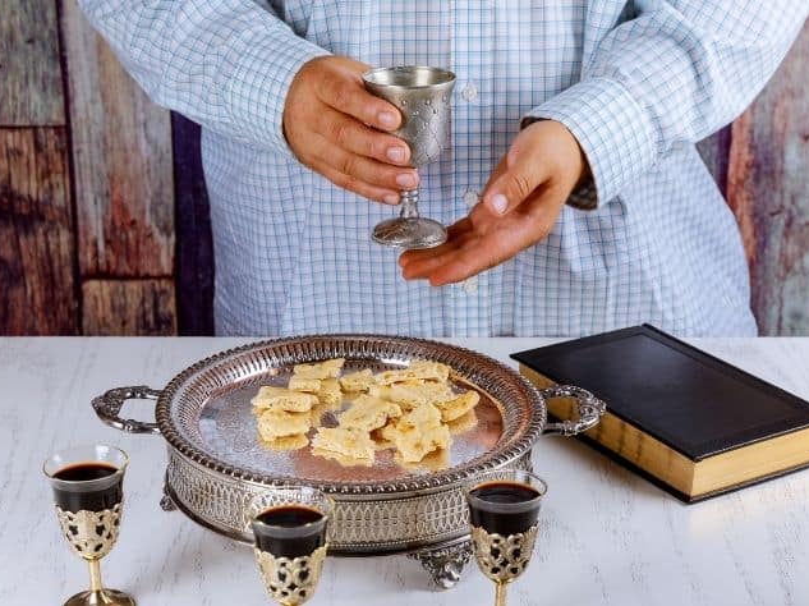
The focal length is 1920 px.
<question>What gripper opening do I need for the shirt cuff at column 603, row 136?</question>
<answer>Approx. 9 centimetres</answer>
<question>Length of the broken cracker piece at column 414, row 372 (longest side)?</question>
<answer>Approx. 5 centimetres</answer>
<question>Which would need a longer box to fit in, the matzah piece at column 413, row 393 or the silver goblet at column 422, row 141?</question>
<answer>The silver goblet</answer>
